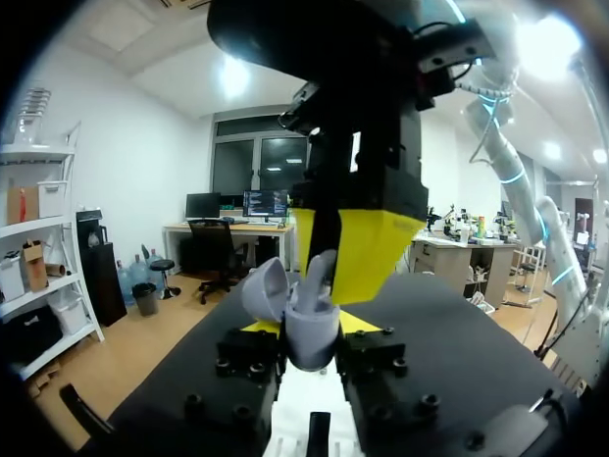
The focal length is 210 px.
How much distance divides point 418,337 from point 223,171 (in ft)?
11.394

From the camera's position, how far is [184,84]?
174.3cm

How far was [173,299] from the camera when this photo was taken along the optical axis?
181.6 cm

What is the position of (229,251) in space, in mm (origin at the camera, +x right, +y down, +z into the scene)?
(-696, 212, 1833)

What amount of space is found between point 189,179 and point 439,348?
3375 mm

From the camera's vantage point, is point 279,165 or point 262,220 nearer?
point 262,220

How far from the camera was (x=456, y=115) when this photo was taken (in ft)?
7.067

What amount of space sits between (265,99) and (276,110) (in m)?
0.342

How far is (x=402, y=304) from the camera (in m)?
0.460

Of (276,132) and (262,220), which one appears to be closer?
(262,220)

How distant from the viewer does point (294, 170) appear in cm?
303.2

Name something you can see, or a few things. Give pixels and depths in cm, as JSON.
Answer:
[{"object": "pale lavender earbud case", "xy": [311, 332], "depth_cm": 7.8}]

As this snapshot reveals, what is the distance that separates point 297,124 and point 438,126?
336.0cm

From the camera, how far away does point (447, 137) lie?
92.86 inches

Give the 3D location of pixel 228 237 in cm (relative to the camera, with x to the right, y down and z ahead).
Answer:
(-68.5, 8.2, 178.7)

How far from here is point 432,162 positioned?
2.458 m

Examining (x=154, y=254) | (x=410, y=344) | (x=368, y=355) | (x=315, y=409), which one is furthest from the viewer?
(x=154, y=254)

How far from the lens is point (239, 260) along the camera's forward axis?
2.001m
